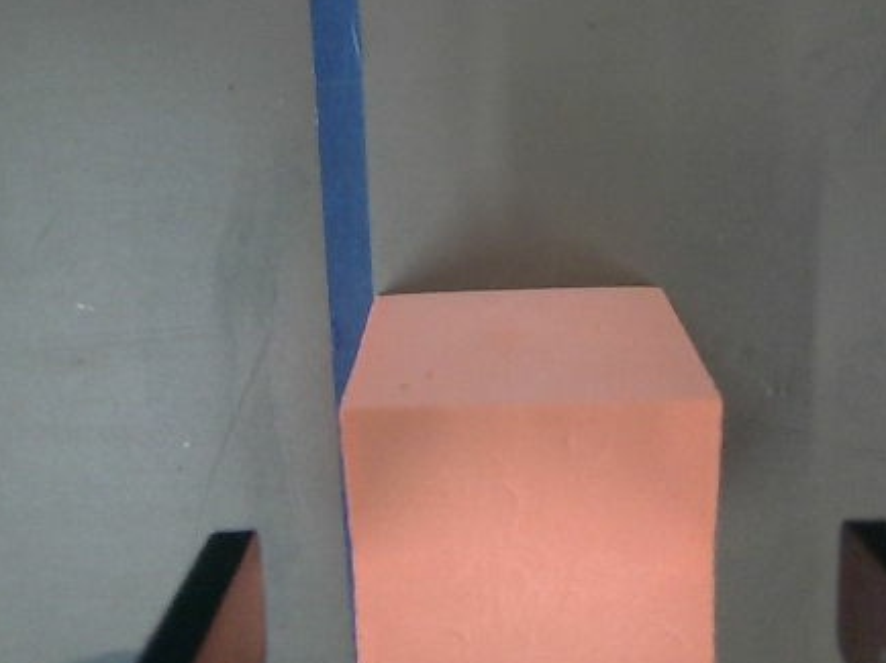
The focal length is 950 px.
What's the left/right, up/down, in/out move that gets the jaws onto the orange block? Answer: Go 0.3 cm left, 2.2 cm up and 0.6 cm back.
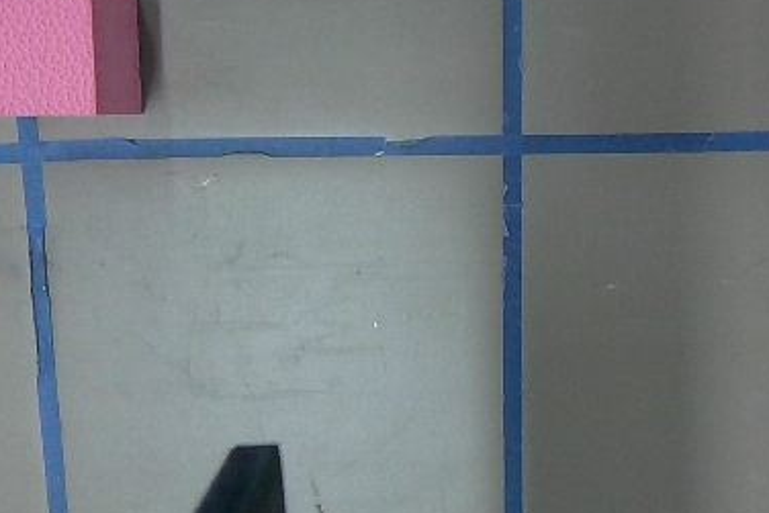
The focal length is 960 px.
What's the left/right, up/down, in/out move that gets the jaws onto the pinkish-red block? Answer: Go 21.3 cm left, 6.3 cm up and 26.4 cm forward.
